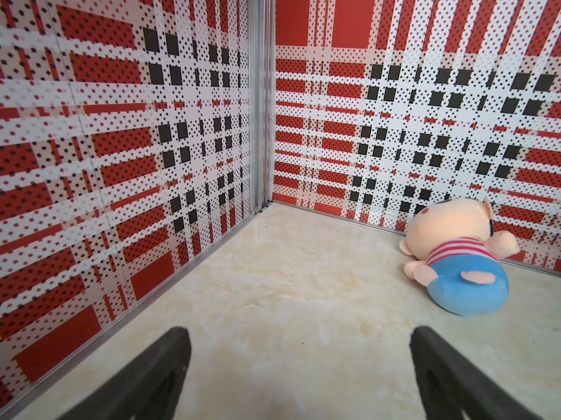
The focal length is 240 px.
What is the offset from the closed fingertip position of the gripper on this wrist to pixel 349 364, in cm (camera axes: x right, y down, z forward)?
(6.6, 10.0, 14.4)

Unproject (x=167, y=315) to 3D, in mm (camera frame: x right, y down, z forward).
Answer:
(-133, 117, 288)

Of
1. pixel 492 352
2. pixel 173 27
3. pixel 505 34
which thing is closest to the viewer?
pixel 492 352

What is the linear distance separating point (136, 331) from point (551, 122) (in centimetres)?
65.2

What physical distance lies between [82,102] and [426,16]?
1.609 ft

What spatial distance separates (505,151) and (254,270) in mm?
474

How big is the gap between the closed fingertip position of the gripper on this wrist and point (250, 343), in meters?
0.188

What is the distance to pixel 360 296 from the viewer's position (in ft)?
1.050

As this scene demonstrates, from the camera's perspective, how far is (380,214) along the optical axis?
52.1 centimetres

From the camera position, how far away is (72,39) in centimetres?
22.6

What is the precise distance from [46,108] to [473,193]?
62.2 centimetres

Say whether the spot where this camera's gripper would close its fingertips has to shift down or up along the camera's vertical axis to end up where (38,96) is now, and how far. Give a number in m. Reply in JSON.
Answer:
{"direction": "up", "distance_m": 0.141}

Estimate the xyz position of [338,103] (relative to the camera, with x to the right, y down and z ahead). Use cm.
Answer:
(12.1, -20.6, 47.6)

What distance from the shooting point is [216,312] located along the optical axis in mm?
293

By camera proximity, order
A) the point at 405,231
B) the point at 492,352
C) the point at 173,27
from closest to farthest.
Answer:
the point at 492,352 → the point at 173,27 → the point at 405,231

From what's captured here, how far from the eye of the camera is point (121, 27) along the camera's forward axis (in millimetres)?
258

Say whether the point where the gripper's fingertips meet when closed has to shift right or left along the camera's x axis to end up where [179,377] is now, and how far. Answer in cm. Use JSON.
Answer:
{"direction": "left", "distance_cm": 4.4}

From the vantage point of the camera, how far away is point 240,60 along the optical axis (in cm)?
45.0

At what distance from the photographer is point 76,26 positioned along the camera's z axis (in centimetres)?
22.6

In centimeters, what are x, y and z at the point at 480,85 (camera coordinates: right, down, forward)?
(33.4, -19.5, 37.0)

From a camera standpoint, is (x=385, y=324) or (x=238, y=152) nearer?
(x=385, y=324)

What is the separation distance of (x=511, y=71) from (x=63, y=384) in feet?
2.202

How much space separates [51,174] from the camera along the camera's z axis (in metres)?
0.237

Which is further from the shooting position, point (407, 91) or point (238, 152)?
point (238, 152)

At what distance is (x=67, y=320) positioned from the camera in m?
0.281

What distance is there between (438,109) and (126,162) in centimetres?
49.9

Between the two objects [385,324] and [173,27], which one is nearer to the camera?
[385,324]
